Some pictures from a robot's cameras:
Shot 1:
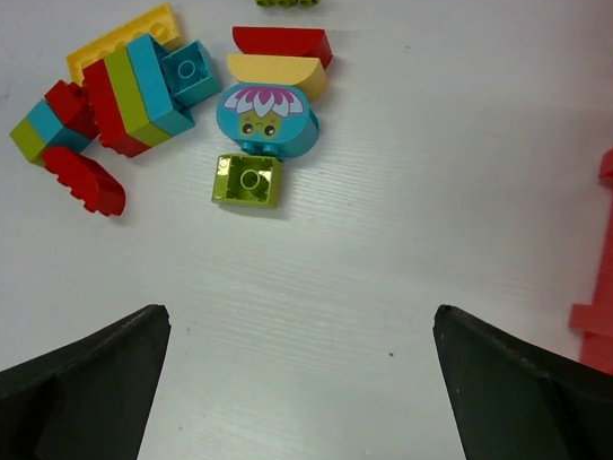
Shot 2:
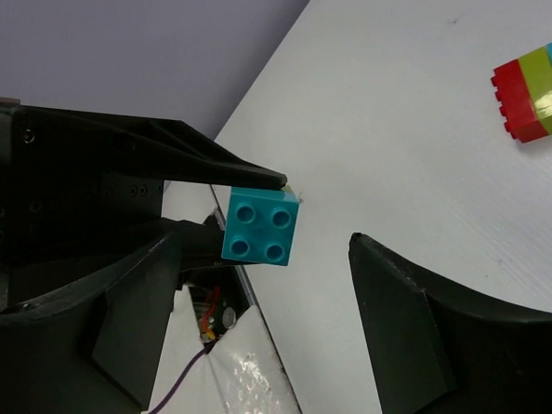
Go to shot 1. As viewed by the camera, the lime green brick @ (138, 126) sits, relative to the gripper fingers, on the left.
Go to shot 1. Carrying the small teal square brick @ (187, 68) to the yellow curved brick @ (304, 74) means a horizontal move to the right in the frame.
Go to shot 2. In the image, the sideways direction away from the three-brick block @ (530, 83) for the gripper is left.
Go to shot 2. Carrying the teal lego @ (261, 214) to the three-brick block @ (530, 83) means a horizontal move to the right in the frame.
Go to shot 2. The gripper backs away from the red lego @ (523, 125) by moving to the left.
